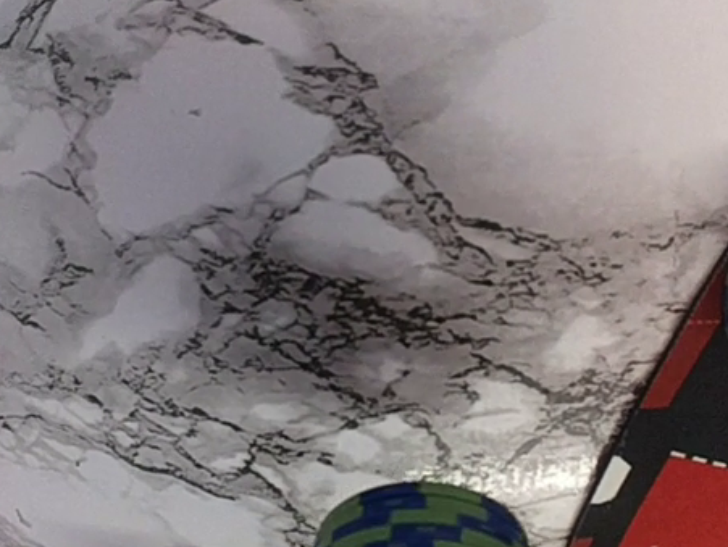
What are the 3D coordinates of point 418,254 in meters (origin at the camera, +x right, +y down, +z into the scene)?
(0.011, -0.004, 0.114)

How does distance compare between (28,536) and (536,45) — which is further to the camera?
(28,536)

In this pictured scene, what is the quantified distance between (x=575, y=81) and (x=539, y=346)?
0.058 metres

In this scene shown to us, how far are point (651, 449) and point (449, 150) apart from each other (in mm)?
88

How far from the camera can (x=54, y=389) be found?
13.4cm

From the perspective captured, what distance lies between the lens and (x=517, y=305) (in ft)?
0.376

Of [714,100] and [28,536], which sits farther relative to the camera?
[28,536]

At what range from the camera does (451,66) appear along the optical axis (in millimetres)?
103

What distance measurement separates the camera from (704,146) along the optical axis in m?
0.101

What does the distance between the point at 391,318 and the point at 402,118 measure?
43mm

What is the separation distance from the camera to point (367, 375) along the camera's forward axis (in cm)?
12.2

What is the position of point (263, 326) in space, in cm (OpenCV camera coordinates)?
(-2.3, 1.2, 12.2)

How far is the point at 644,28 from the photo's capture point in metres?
0.096

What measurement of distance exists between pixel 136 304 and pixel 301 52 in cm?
6.9

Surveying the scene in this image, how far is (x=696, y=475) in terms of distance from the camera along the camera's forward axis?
0.119 m

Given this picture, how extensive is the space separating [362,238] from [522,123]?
4.1 cm

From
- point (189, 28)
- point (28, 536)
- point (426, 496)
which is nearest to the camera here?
point (426, 496)

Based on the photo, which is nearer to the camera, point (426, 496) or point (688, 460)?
point (426, 496)

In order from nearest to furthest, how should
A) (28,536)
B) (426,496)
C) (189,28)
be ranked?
(426,496)
(189,28)
(28,536)

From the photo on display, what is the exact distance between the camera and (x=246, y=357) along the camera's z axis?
12.4 centimetres

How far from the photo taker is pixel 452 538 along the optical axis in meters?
0.072

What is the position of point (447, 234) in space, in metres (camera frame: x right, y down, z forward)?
(0.017, -0.008, 0.112)
